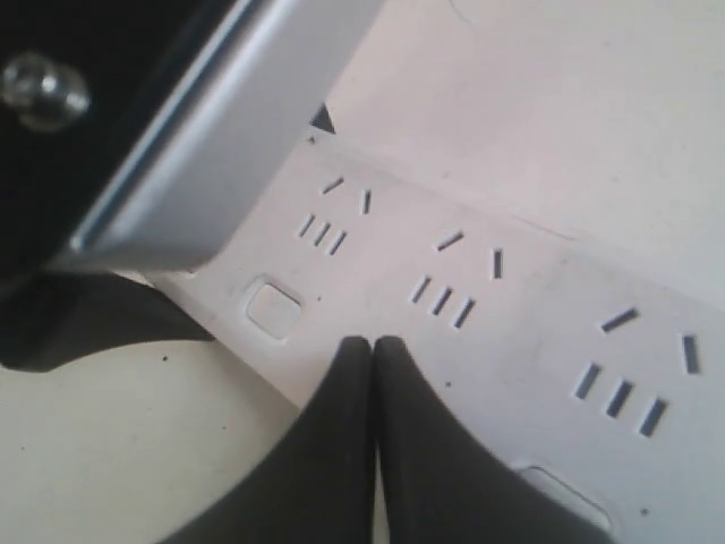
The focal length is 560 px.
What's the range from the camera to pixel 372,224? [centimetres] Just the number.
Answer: 14.4
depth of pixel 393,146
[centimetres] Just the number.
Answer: 17.3
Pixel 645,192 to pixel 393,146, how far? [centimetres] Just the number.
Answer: 7.1
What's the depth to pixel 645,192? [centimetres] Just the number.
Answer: 13.6
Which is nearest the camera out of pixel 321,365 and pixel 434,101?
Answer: pixel 321,365
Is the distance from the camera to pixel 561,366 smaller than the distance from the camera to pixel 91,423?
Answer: Yes
